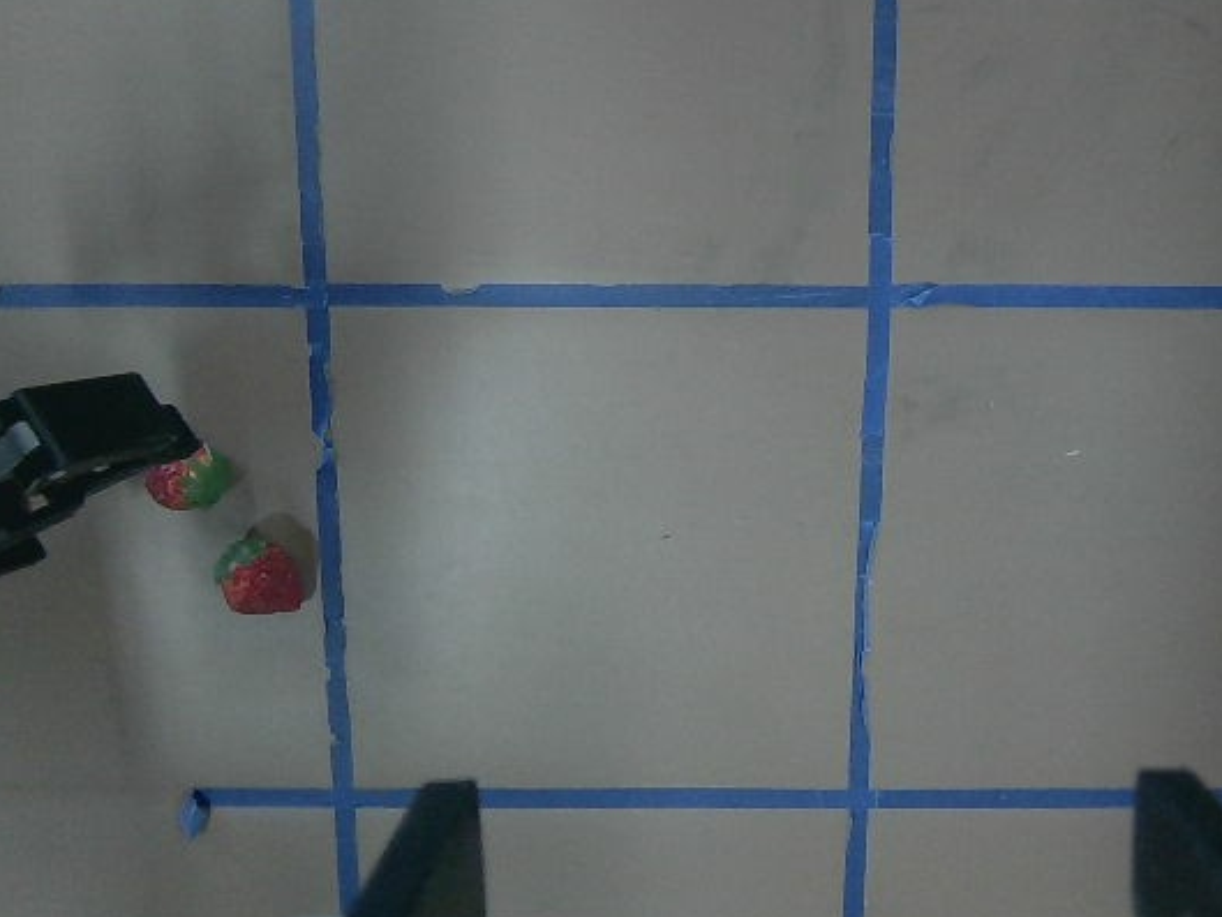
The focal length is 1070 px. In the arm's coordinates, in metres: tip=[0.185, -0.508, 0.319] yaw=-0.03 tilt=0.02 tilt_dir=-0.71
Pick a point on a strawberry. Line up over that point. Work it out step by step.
Strawberry: at (257, 573)
Spot straight below the gripper: (742, 461)
Error right in the image ≈ -0.209 m
Error up in the image ≈ -0.040 m
Image right, in the arm's axes = (cos(yaw), sin(yaw)) = (cos(-0.03), sin(-0.03)) = (1.000, -0.030)
Image up, in the arm's axes = (-sin(yaw), cos(yaw)) = (0.030, 1.000)
Move = error right · image right + error up · image up = -0.209 · (1.000, -0.030) + (-0.040) · (0.030, 1.000) = (-0.210, -0.034) m
Goal = tip + move = (0.185, -0.508) + (-0.210, -0.034) = (-0.025, -0.542) m
Length of the move = √((-0.210)² + (-0.034)²) = 0.213 m
Lined up before the move (within 0.02 m)? 0.213 ≥ 0.02, so no
